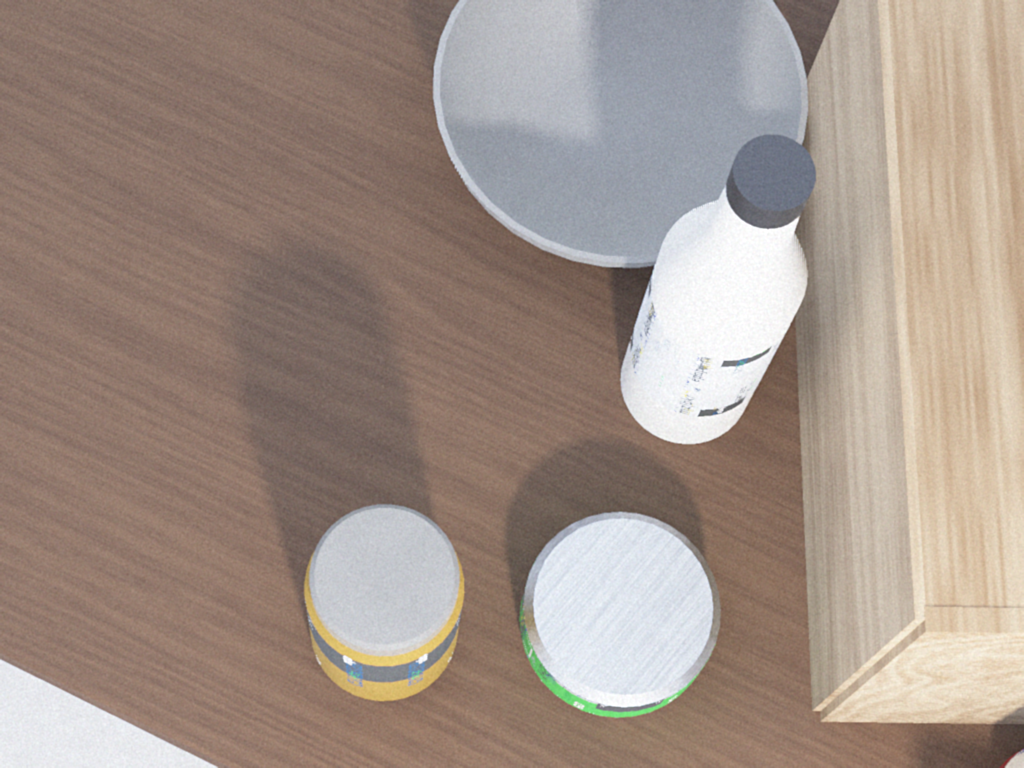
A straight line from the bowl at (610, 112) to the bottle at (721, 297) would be twenty-two centimetres long.
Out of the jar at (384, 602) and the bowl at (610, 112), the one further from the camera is the bowl.
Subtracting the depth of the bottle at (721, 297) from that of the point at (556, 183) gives eighteen centimetres.
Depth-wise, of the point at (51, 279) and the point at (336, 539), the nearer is the point at (336, 539).
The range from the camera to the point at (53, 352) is ninety-five centimetres.
